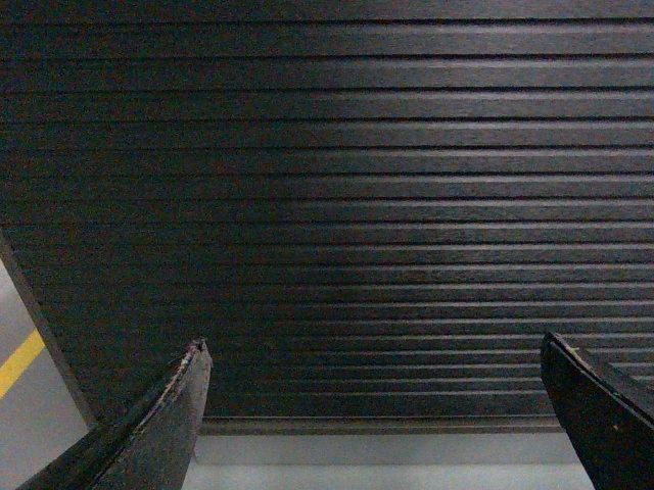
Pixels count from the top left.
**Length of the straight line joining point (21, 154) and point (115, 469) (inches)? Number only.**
14.6

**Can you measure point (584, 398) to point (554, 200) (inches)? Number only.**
12.5

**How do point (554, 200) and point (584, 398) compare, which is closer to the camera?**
point (584, 398)

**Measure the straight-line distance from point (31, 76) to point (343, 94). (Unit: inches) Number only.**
9.3

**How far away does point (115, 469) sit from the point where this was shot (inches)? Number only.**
2.6

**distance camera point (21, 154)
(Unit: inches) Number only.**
13.3

